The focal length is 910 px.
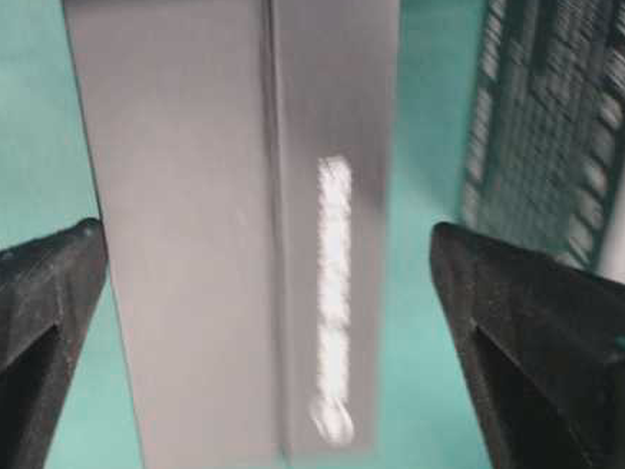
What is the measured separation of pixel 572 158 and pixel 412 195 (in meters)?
0.084

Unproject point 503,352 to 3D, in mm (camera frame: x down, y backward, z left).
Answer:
(17, -133, -27)

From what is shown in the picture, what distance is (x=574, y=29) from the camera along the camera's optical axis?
0.632ft

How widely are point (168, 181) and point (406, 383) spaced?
0.629 ft

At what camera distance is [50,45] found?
22.8 centimetres

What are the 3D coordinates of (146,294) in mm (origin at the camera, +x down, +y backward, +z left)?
(11, -173, 31)

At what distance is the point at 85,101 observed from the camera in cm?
14.5

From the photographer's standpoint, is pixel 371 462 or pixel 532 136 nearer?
pixel 532 136

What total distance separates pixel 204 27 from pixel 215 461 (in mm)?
104

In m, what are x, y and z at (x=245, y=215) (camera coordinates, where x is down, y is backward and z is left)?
(-0.003, -0.165, 0.012)

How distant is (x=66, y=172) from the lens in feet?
0.828

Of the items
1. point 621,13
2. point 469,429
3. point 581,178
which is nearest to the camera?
point 621,13

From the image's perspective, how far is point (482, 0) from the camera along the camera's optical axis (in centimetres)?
24.3

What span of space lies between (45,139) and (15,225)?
0.101 ft

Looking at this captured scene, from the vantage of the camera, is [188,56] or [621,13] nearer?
[188,56]

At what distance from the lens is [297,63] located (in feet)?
0.482

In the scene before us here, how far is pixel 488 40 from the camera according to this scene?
0.806ft

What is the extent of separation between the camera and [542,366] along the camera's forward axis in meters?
0.114

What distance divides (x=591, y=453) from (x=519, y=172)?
13.7 centimetres

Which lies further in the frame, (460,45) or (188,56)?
(460,45)

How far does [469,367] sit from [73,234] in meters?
0.068

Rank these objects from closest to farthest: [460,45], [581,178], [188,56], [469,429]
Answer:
[188,56]
[581,178]
[460,45]
[469,429]

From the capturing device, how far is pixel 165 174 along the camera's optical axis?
0.157 metres
